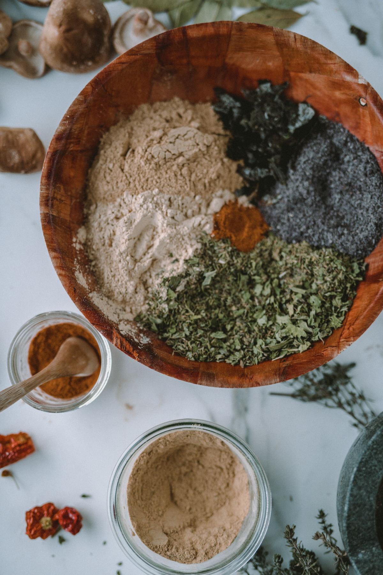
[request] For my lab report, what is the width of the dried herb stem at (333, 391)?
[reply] Approx. 1.3 inches
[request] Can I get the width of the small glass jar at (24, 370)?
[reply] Approx. 2.7 inches
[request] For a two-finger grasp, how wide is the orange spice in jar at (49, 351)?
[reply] Approx. 2.0 inches
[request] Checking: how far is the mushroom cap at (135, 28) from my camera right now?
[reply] Approx. 12.3 inches
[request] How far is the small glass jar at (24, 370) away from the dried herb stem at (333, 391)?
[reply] Approx. 8.5 inches
